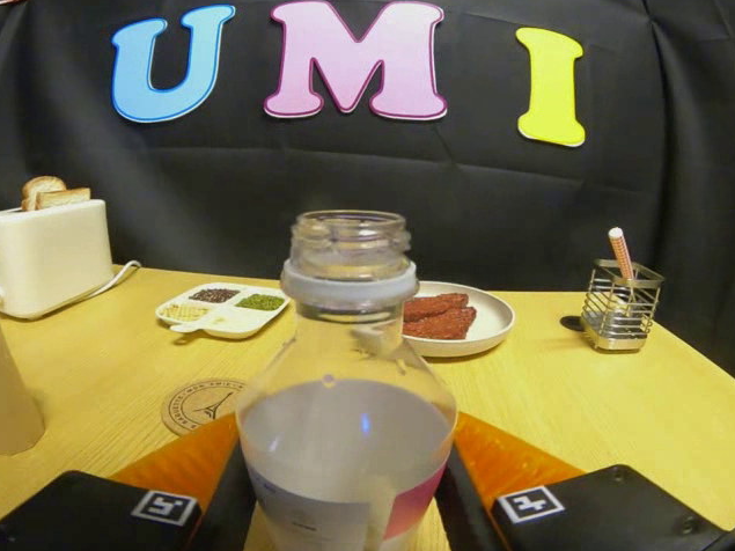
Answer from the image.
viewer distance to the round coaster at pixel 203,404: 10.7 in.
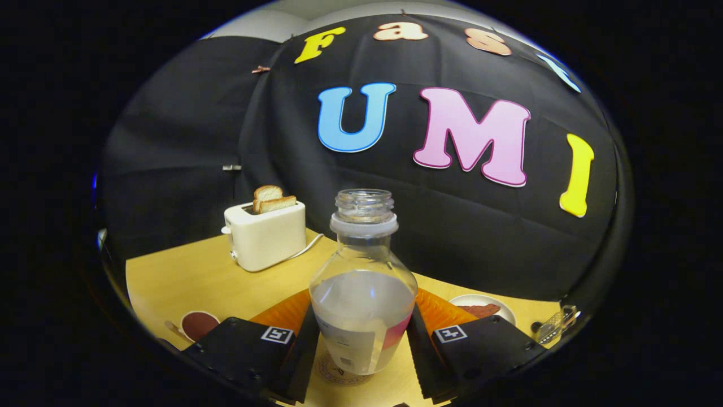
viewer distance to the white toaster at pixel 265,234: 15.2 in.
